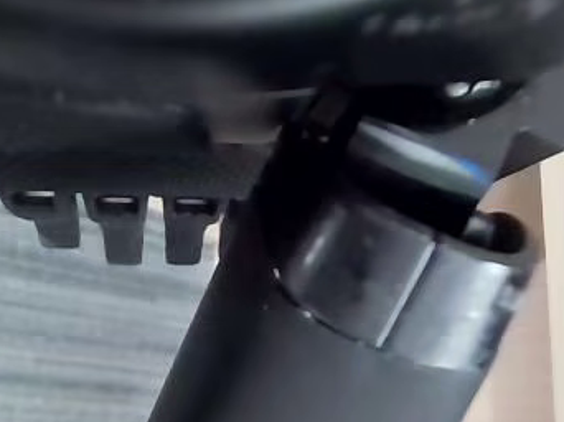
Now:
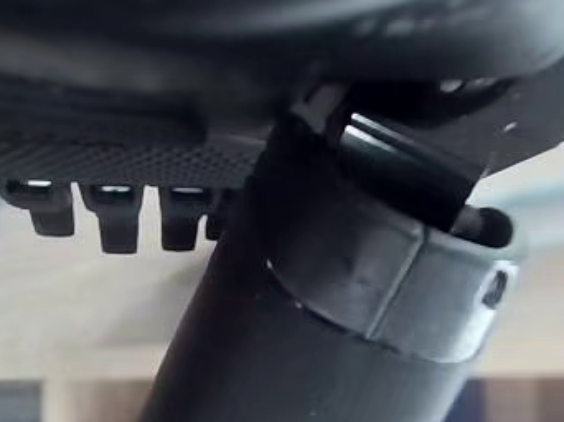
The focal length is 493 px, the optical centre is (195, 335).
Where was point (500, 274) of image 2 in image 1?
on the gripper
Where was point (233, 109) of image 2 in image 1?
on the gripper
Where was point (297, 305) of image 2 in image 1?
on the gripper
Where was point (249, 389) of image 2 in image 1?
on the gripper
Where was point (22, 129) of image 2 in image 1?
on the gripper
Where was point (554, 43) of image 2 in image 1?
on the gripper
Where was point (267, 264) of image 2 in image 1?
on the gripper
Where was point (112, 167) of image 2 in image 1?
on the gripper
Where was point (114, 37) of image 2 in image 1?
on the gripper
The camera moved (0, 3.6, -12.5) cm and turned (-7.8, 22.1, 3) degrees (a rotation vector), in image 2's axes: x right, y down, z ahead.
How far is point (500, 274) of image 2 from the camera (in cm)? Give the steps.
In image 1: it moves with the camera, so can't triangulate
Depth by eye: about 4.2 cm
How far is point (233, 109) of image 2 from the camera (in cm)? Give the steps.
In image 1: it moves with the camera, so can't triangulate
Depth by eye: about 5.6 cm
